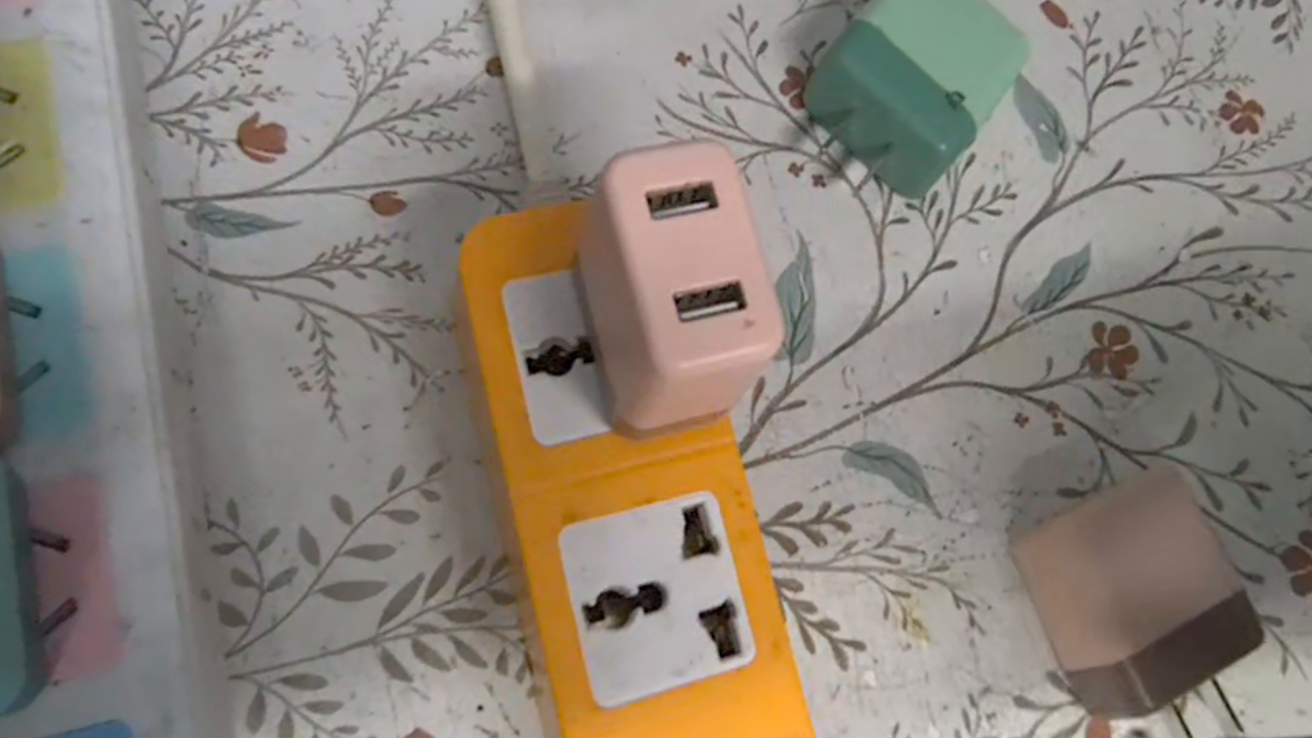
Starting at the mint green plug at (911, 82) in the picture, would you move down or up to reach the pink plug at (671, 253)?
down
Is the mint green plug at (911, 82) less than 3 cm wide?
No.
Which is it in the photo: is the pink plug at (671, 253) to the left or to the right of the mint green plug at (911, 82)?
left
